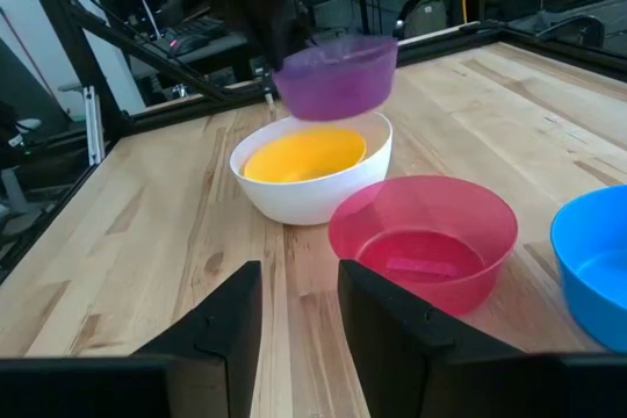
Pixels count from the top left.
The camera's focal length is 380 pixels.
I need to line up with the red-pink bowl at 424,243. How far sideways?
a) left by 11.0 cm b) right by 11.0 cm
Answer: b) right by 11.0 cm
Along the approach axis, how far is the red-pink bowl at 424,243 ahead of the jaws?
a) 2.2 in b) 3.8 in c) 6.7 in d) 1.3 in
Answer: c) 6.7 in
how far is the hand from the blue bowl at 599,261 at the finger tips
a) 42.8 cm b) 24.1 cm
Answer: b) 24.1 cm
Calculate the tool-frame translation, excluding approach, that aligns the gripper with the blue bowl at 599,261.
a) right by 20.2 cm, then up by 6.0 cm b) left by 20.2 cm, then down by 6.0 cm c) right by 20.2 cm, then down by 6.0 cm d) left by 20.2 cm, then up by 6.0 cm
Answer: c) right by 20.2 cm, then down by 6.0 cm
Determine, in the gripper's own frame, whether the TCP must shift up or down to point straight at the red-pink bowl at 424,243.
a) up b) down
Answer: b) down
